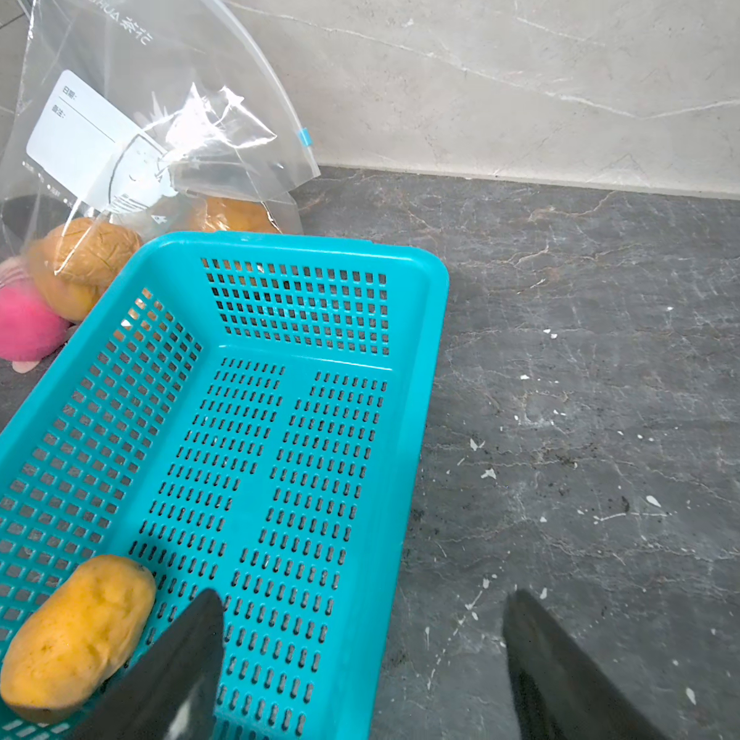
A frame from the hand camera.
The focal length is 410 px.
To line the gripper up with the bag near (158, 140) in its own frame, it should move 17.2 cm left and 9.4 cm up.
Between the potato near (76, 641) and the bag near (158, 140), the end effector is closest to the potato.
